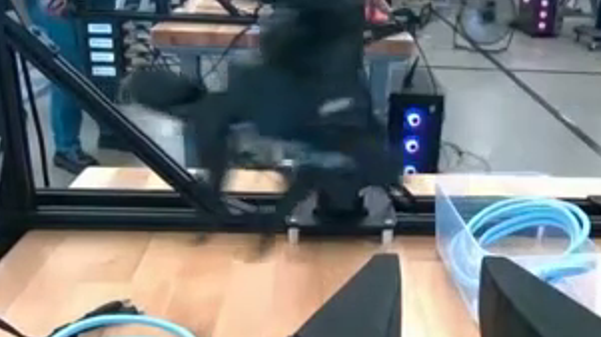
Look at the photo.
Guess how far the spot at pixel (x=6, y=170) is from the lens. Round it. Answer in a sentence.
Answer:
The depth is 73 centimetres.
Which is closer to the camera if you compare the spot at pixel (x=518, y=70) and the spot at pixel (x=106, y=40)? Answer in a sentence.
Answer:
Pretty sure it's the spot at pixel (x=106, y=40).
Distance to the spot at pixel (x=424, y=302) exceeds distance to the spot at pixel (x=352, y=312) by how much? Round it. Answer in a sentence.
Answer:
My estimate is 54 centimetres.
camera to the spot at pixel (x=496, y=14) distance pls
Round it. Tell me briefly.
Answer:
527 centimetres.
